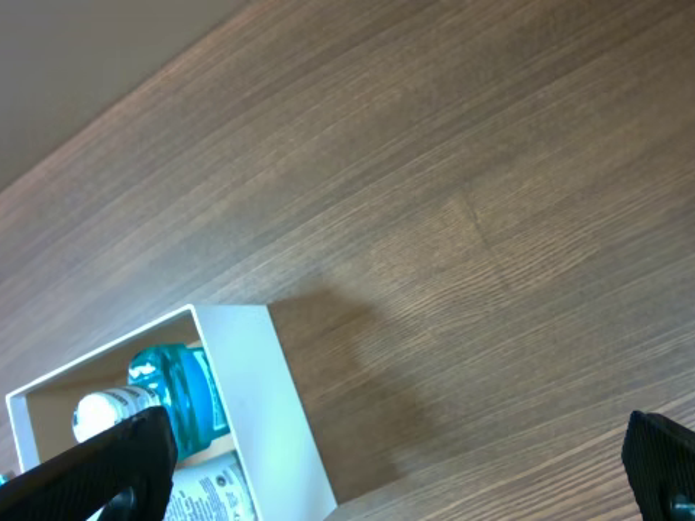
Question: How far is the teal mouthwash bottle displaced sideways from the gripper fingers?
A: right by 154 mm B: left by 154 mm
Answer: B: left by 154 mm

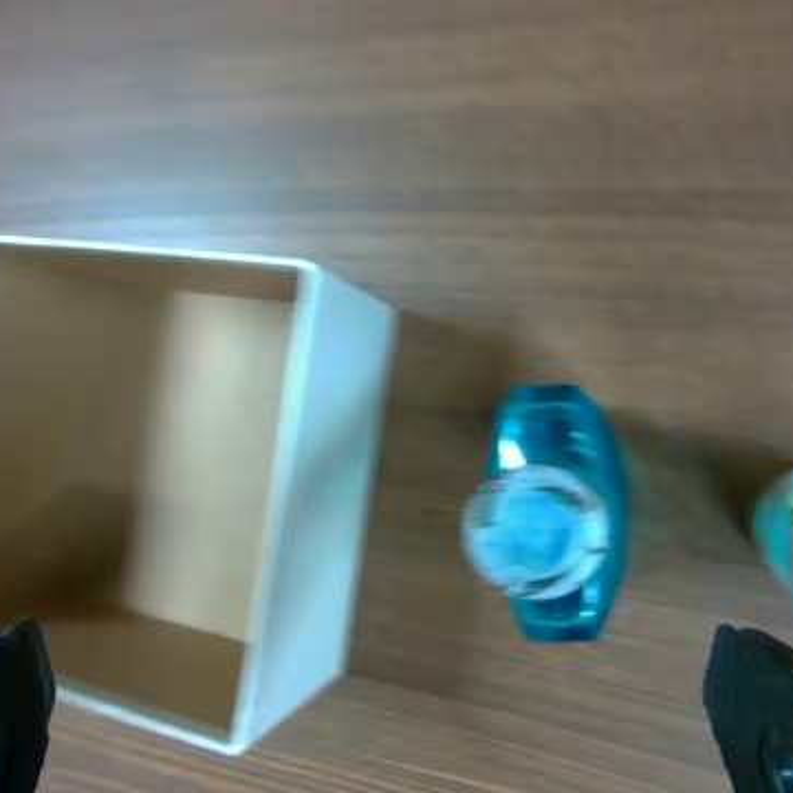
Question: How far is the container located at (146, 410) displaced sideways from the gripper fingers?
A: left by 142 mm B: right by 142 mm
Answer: A: left by 142 mm

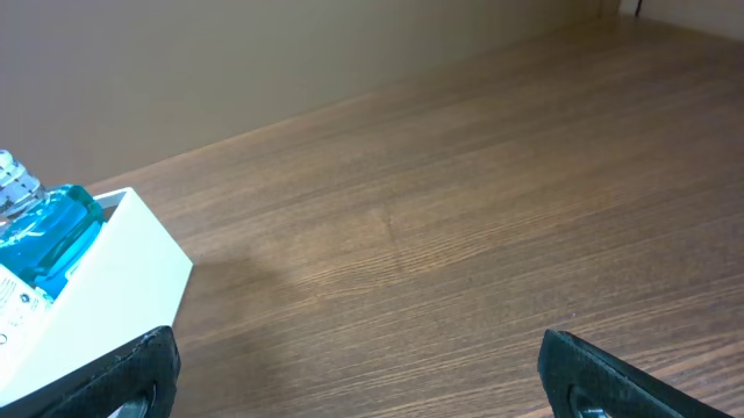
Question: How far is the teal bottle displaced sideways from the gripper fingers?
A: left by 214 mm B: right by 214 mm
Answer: A: left by 214 mm

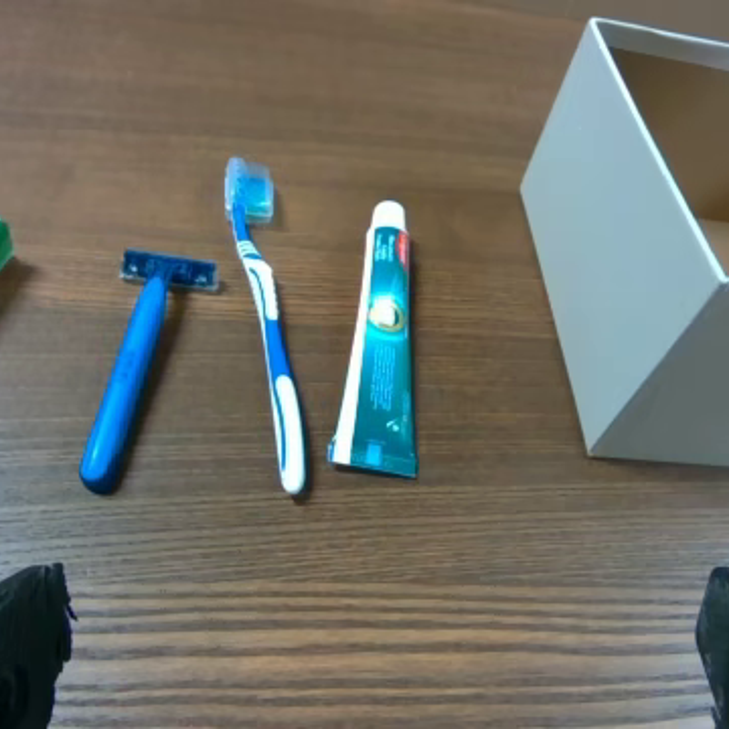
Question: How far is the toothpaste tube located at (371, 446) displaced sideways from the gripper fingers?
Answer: Left by 6 mm.

